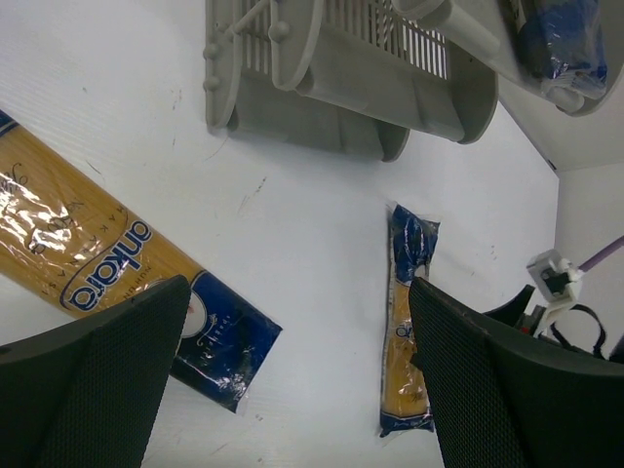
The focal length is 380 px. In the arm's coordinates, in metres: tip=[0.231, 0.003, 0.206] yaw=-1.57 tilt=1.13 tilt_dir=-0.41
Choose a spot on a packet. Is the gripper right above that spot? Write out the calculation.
Packet: pixel (74, 246)
Where the gripper would land: (140, 275)
Gap right in the picture ≈ -0.051 m
Gap up in the picture ≈ 0.019 m
Picture right, in the arm's axes = (cos(yaw), sin(yaw)) = (cos(-1.57), sin(-1.57)) = (0.001, -1.000)
Picture up, in the arm's axes = (-sin(yaw), cos(yaw)) = (1.000, 0.001)
Move = gap right × picture right + gap up × picture up = -0.051 × (0.001, -1.000) + 0.019 × (1.000, 0.001) = (0.019, 0.051) m
New position = tip + move = (0.231, 0.003) + (0.019, 0.051) = (0.250, 0.054) m
Length of the move = √(0.019² + 0.051²) = 0.054 m
Lined up (within 0.02 m)? 0.054 ≥ 0.02, so no
